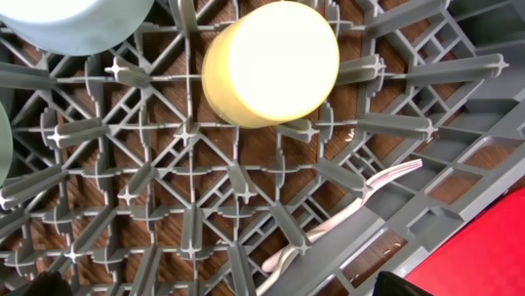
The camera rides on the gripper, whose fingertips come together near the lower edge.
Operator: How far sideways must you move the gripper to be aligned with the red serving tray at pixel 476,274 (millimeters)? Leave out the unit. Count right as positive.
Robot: +258
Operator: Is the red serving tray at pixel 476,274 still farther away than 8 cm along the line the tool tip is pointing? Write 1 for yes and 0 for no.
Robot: 1
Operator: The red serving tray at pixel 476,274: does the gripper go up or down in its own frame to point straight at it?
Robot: down
